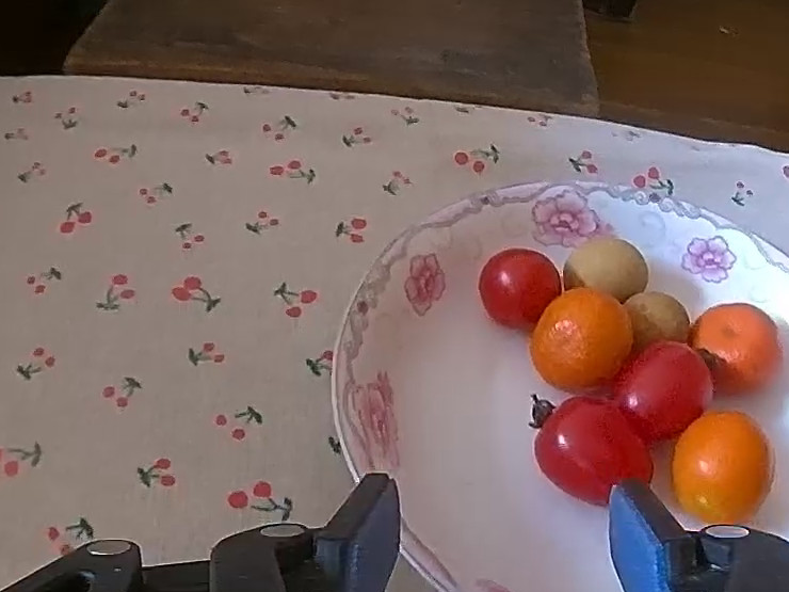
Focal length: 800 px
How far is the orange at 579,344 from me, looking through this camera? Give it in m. Around 0.248 m.
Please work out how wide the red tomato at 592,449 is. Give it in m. roughly 0.033 m
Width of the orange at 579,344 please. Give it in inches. Somewhere near 1.2 in.
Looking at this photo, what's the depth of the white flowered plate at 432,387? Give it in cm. The white flowered plate at 432,387 sits about 25.4 cm away.
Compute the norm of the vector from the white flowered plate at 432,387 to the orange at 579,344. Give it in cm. Best guess: 4.9 cm.
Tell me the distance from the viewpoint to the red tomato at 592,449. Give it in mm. Close to 229 mm.
